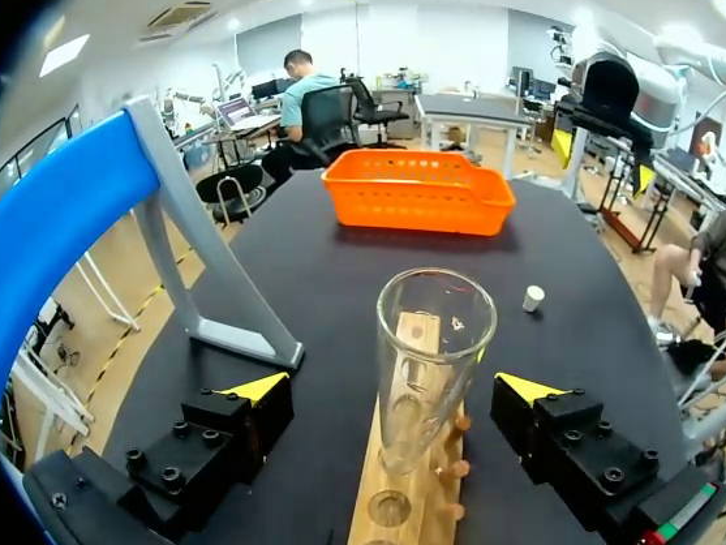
At what distance from the camera does the orange basket at (416, 191) appear?
371 millimetres
At what distance from the camera does the spot at (399, 494) appear?
155 millimetres
At what distance from the camera does the spot at (291, 213) appear?
509 millimetres
At what distance from the camera does the spot at (422, 56) appear?
3605 millimetres
At what distance from the camera does the spot at (452, 119) appear?
1391 millimetres
At what distance from the camera does the spot at (540, 161) appear?
2866 millimetres
From where the camera sits, does the spot at (434, 481) lie nearer than the spot at (499, 68)? (Y/N)
Y
